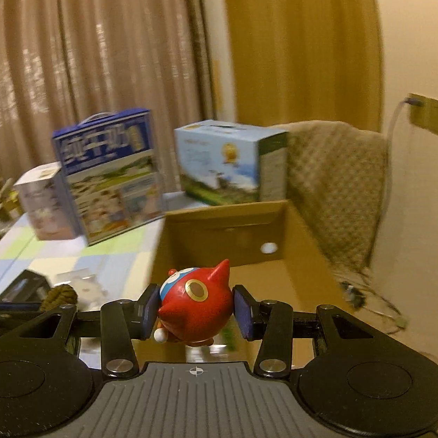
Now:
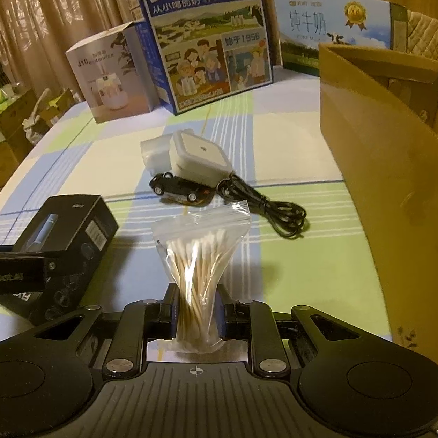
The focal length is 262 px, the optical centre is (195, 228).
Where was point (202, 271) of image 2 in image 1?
hidden
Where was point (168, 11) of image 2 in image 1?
[78, 170]
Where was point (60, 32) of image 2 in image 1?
[27, 121]
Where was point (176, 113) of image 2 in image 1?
[88, 245]
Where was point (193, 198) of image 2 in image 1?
hidden
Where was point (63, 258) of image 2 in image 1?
hidden
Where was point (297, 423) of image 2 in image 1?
on the gripper
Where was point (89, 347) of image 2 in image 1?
on the gripper
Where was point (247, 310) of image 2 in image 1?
on the gripper
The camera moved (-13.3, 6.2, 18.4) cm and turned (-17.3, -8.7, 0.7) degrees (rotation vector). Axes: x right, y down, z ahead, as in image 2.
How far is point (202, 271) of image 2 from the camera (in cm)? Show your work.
Same point in image 1: hidden, so can't triangulate
Depth by eye ≈ 13.6 cm
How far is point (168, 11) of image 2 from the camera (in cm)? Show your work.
Same point in image 1: (78, 170)
Lens distortion: too large to triangulate
Depth by eye ≈ 29.6 cm
